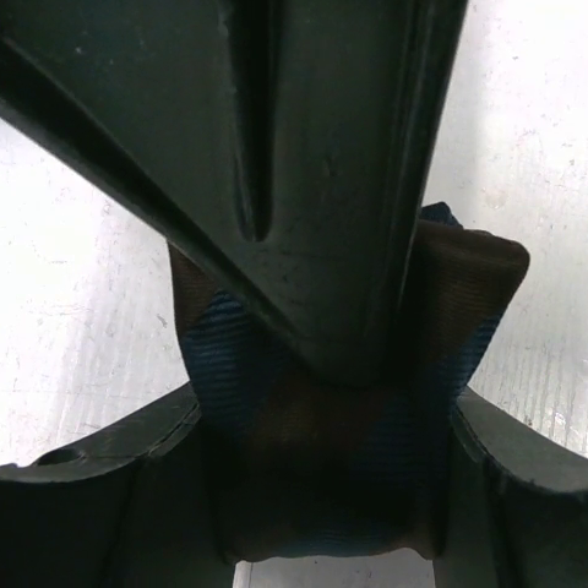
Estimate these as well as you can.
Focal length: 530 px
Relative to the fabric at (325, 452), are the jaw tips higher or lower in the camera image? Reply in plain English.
The jaw tips are higher in the camera image.
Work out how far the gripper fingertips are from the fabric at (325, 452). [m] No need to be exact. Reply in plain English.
Roughly 0.06 m.
